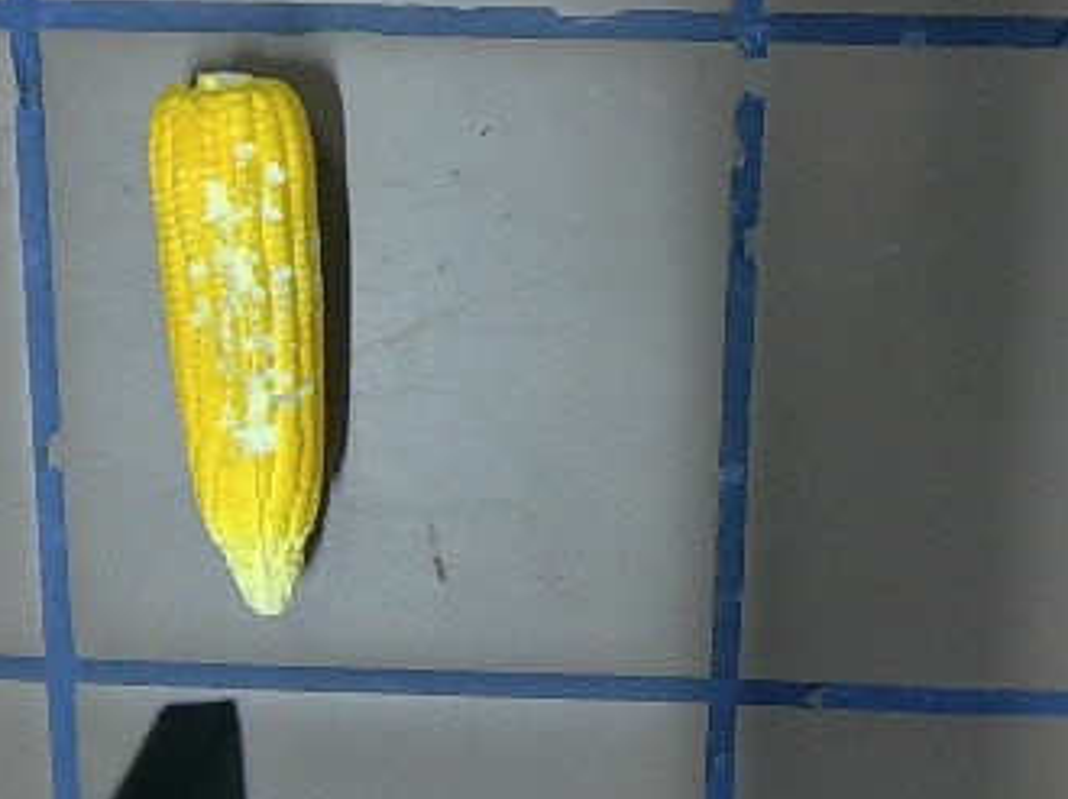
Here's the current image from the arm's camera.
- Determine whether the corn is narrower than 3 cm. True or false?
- False.
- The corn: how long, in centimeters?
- 18.3 cm.
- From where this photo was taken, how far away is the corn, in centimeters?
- 46.4 cm.
